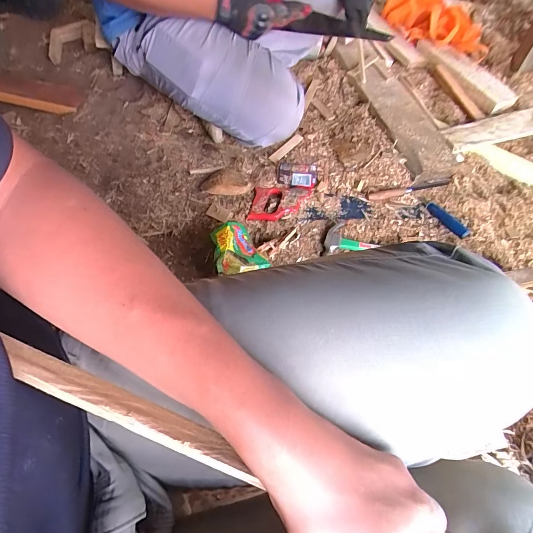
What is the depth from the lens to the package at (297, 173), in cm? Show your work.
Opposite edges: (276, 173), (317, 178)
Physical span across the line of sight: about 10.0 cm
Apparent span = sqrt((317 - 276)^2 + (178 - 173)^2) = 41 px
Focal length: about 350 px
Depth = focal length * physical span / apparent span = 350 * 10.0 / 41 = 85.4 cm
